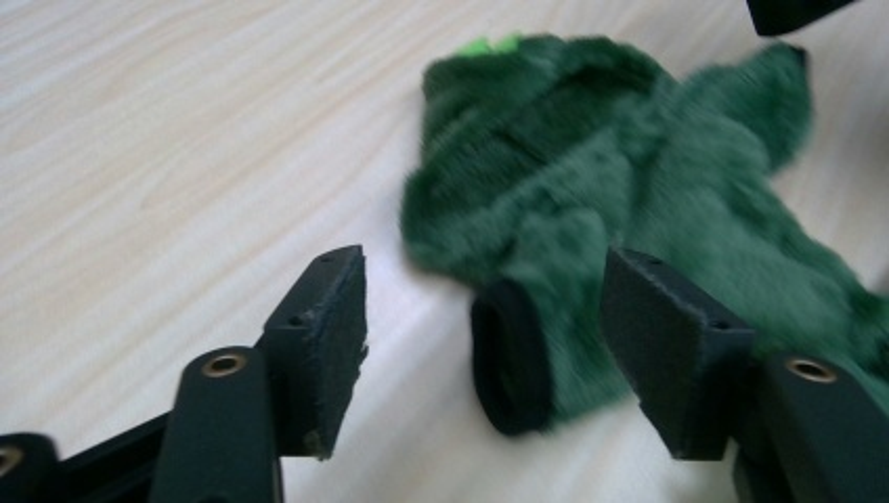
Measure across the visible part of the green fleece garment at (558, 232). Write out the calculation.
Physical span ≈ 13.6 cm
Endpoints: (406, 242), (795, 218)
Apparent span = √((795 - 406)² + (242 - 218)²) = 390 px
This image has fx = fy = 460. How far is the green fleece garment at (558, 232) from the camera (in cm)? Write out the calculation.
Depth = focal length × physical span / apparent span = 460 × 13.6 / 390 = 16.0 cm
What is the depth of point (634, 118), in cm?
18.1
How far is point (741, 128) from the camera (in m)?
0.154
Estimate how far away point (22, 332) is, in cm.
16.2
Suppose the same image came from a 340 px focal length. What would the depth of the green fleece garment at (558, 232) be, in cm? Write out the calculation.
Depth = focal length × physical span / apparent span = 340 × 13.6 / 390 = 11.9 cm
